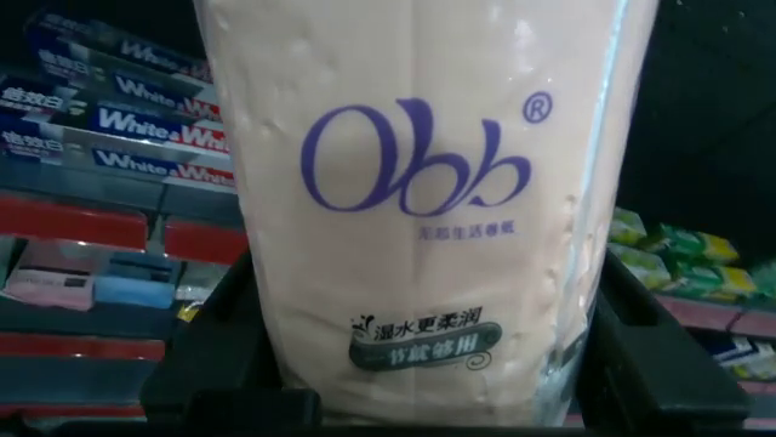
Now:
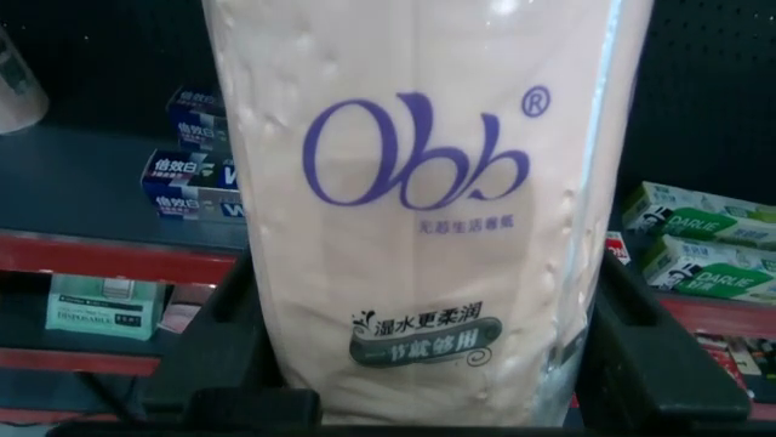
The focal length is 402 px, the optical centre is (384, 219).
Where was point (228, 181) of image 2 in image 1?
[103, 124]
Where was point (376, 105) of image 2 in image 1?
moved
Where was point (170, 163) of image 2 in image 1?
[24, 93]
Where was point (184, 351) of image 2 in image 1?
on the gripper
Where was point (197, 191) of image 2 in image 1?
[61, 131]
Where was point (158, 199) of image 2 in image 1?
[5, 135]
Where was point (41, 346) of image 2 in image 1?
out of view
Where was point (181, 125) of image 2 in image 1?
[43, 53]
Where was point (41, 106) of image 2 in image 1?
out of view
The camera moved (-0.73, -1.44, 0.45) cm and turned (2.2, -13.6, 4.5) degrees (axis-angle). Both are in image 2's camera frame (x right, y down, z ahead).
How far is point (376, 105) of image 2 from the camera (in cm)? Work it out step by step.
Match in image 1: it moved, so can't triangulate
Estimated depth ≈ 5.5 cm
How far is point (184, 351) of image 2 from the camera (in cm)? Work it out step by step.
Match in image 1: it moves with the camera, so can't triangulate
Estimated depth ≈ 7.5 cm
